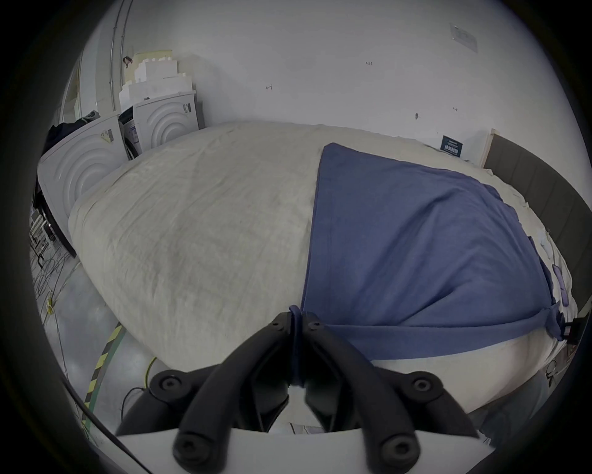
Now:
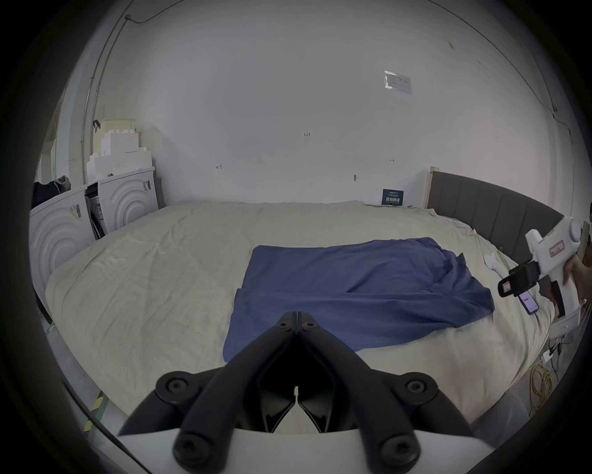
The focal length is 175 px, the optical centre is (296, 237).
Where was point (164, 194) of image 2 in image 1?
[205, 118]
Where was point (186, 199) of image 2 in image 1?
[230, 121]
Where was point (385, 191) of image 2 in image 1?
[445, 138]
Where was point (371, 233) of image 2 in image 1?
[439, 165]
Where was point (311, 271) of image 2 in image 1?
[393, 174]
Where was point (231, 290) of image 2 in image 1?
[305, 174]
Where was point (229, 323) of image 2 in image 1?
[309, 204]
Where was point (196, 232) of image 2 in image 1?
[249, 137]
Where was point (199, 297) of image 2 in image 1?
[263, 180]
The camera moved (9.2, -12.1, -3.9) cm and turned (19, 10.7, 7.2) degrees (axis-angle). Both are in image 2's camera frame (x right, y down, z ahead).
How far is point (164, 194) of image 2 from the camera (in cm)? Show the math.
Match in image 1: (205, 118)
Lens distortion: too large to triangulate
Depth ≈ 125.3 cm
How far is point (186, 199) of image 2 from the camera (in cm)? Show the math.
Match in image 1: (230, 121)
Lens distortion: too large to triangulate
Depth ≈ 125.6 cm
